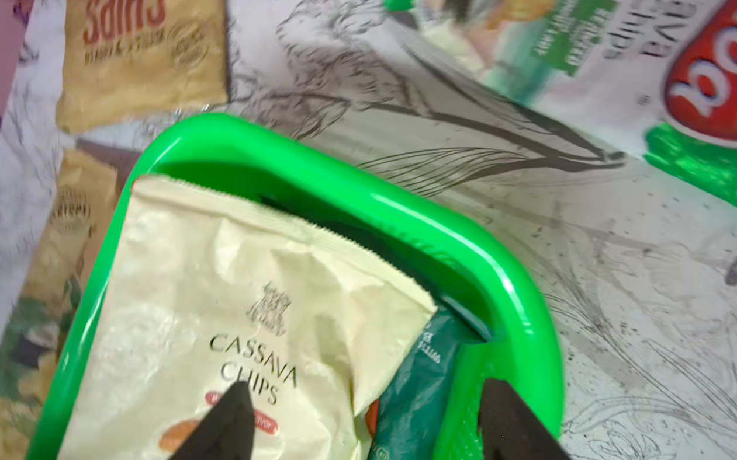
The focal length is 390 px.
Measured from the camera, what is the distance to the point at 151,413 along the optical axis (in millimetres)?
256

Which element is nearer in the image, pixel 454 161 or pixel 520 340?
pixel 520 340

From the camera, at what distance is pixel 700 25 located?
204 millimetres

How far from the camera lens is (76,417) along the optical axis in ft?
0.81

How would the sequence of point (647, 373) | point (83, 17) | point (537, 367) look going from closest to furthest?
point (537, 367) → point (647, 373) → point (83, 17)

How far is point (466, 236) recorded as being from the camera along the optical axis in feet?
0.58

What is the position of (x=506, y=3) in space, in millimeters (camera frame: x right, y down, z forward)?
(87, -133, 233)

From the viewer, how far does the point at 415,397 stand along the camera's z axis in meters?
0.25

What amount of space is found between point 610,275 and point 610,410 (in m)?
0.07

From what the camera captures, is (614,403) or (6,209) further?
(6,209)

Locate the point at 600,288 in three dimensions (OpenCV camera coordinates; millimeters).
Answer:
(140, 31, 242)

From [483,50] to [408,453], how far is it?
9.33 inches

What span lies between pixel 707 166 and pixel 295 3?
12.19 inches

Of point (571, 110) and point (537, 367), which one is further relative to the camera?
point (571, 110)

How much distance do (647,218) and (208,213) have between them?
0.26 m

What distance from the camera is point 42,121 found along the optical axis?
1.457ft

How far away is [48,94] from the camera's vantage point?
17.38 inches

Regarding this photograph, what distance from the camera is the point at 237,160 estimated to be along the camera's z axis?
245 millimetres

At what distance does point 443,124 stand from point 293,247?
0.433ft

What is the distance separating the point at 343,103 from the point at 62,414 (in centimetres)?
27.1

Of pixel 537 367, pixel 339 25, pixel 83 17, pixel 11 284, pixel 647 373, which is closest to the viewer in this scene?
pixel 537 367

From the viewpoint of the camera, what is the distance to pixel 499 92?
0.824 ft

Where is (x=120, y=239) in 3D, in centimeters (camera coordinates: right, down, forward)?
(-14.8, 0.4, 23.8)
